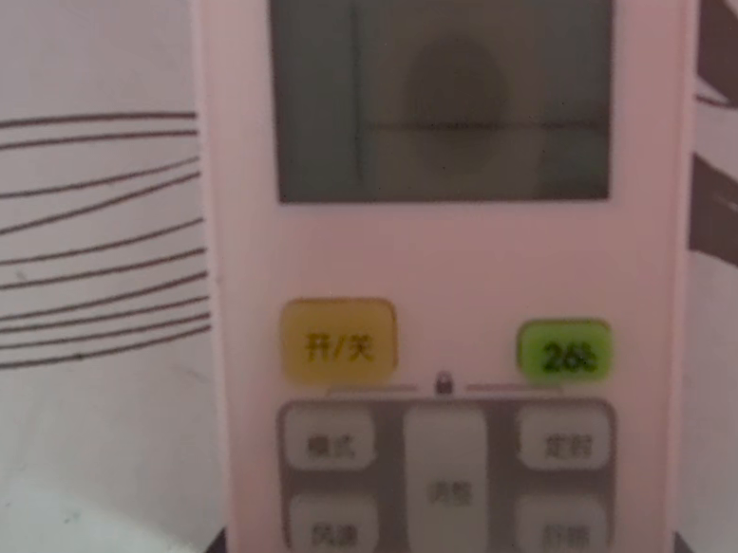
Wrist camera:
Prompt: The surface at (364,410) and the surface at (156,542): distance, in mm? A rough figure will do. Digits only.
Response: 49

Prompt: i need the depth for the surface at (435,296)
Measure in mm. A rough figure will do. Digits only.
Response: 72

Prompt: Depth estimate for the surface at (364,410), please. Measure in mm. A rough figure will do. Digits only.
Response: 77

Prompt: Find the depth of the surface at (485,319). Measure in mm. A rough figure will do. Digits only.
Response: 72

Prompt: Is the surface at (156,542) at a shallower depth than the surface at (293,323)?
Response: No

